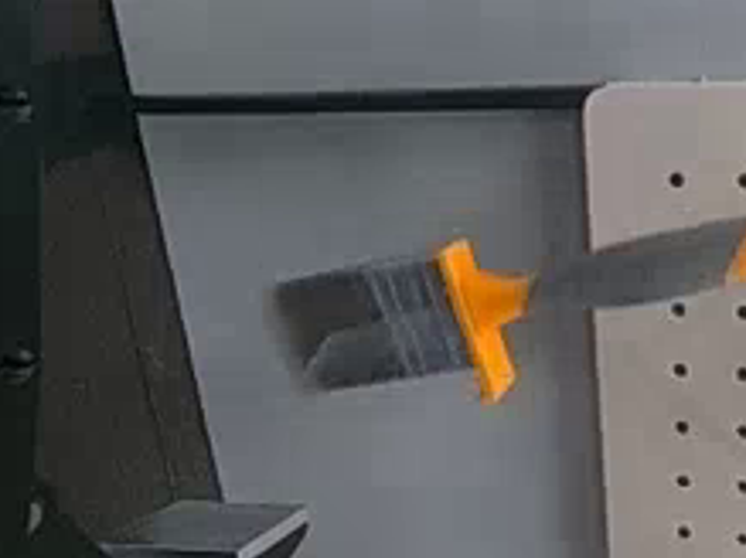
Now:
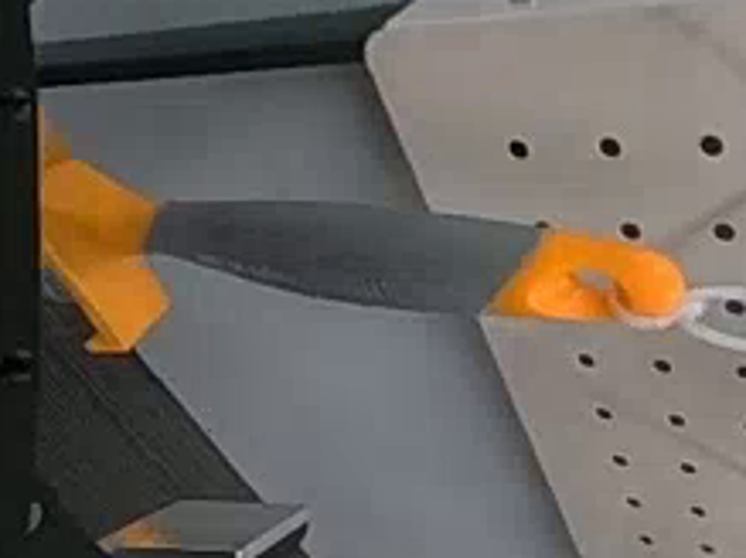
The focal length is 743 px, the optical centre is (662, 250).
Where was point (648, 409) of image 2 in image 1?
[722, 421]
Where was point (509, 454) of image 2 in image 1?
[553, 509]
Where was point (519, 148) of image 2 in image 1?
[677, 179]
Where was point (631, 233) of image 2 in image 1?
out of view
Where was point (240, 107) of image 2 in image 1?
[435, 154]
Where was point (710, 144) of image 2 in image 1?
out of view
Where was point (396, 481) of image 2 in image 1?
[420, 552]
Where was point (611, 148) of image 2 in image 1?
out of view
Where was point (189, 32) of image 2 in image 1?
[429, 90]
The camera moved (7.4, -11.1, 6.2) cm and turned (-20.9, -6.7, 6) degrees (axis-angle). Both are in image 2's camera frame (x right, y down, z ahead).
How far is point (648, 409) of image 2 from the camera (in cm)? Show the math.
Match in image 1: (722, 421)
Lens distortion: small
With the camera's turn undone = (722, 421) rotated by (20.9, 6.7, -6) degrees = (813, 135)
Parallax in y = 135 - 409 = -274 px
Pixels from centre = 135 - 250 = -115 px
Depth = (focal length * move down - pixels from centre * move ahead) / parallax = (743 * (-11.1) - (-115) * 6.2) / (-274) = (-8247.3 - (-713)) / (-274) = -7534.3 / (-274) = 27.5 cm
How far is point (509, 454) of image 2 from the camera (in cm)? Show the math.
Match in image 1: (553, 509)
Lens distortion: small
With the camera's turn undone = (553, 509) rotated by (20.9, 6.7, -6) degrees = (657, 232)
Parallax in y = 232 - 454 = -222 px
Pixels from centre = 232 - 250 = -18 px
Depth = (focal length * move down - pixels from centre * move ahead) / parallax = (743 * (-11.1) - (-18) * 6.2) / (-222) = (-8247.3 - (-111.6)) / (-222) = -8135.7 / (-222) = 36.6 cm
